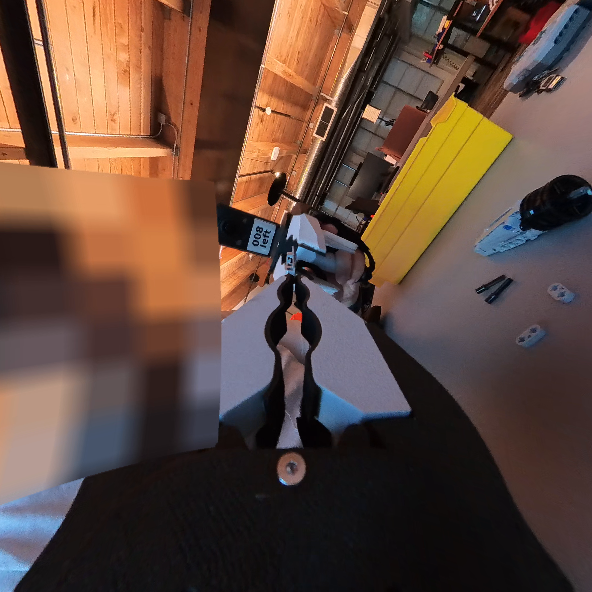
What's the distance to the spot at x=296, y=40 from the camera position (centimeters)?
417.4 centimeters
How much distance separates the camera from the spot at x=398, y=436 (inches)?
2.3 inches
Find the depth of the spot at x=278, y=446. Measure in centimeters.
33.2 centimeters
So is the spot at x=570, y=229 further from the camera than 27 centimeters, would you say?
no
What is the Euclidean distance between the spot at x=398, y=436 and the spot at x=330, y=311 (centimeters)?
5.1 centimeters
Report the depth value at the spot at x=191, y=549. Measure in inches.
1.6 inches
